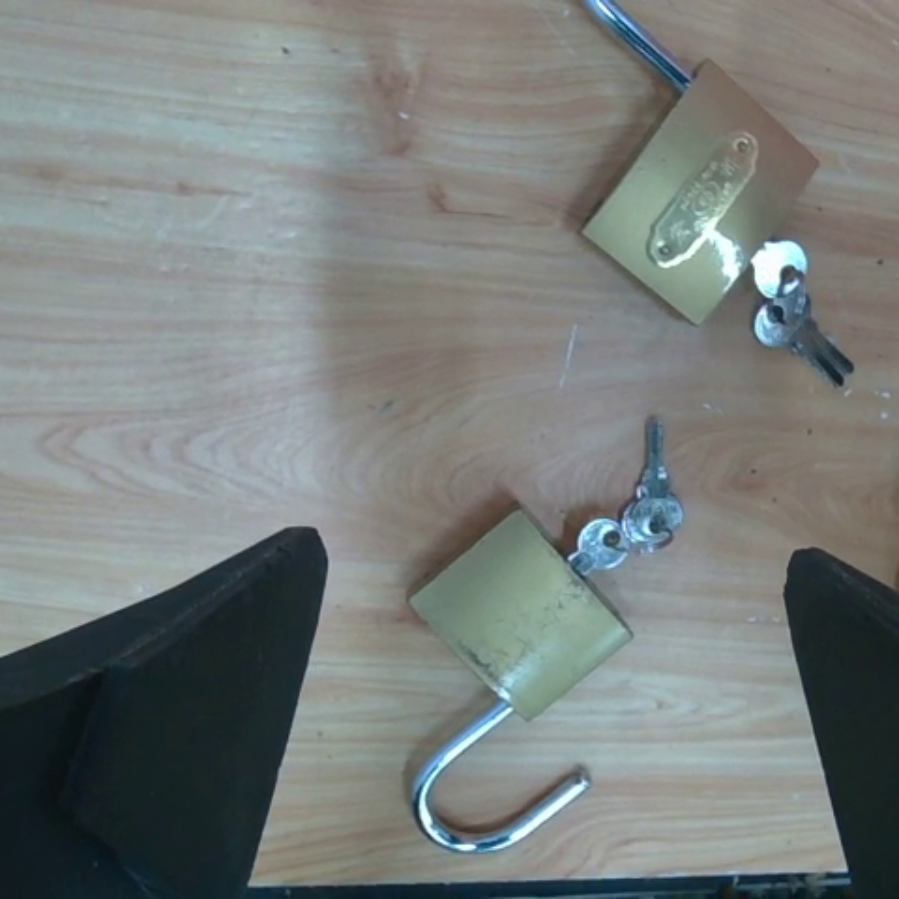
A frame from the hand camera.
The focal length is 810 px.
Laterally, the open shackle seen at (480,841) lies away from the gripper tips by 3 centimeters left.
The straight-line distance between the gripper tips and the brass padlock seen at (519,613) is 13 centimeters.
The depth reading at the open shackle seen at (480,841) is 31 centimeters.
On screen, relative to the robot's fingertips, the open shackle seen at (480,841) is lower.
